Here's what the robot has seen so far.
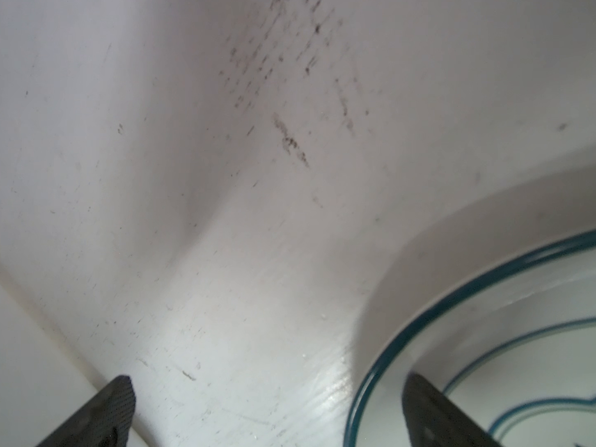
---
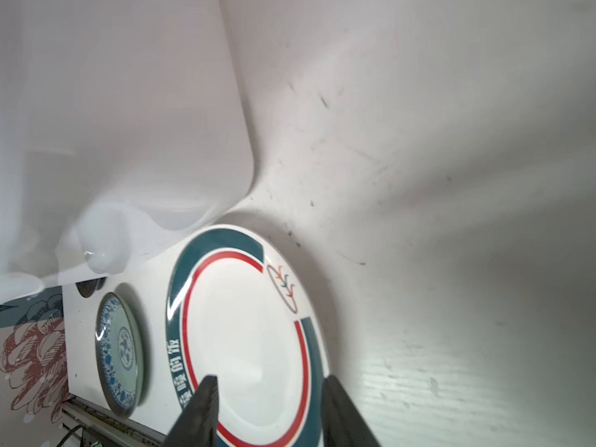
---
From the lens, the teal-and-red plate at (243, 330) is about 216 mm away.
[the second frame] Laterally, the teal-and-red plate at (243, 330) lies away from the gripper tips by 18 mm to the left.
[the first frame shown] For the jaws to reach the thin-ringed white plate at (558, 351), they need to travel 93 mm to the right, 16 mm up and 1 mm back.
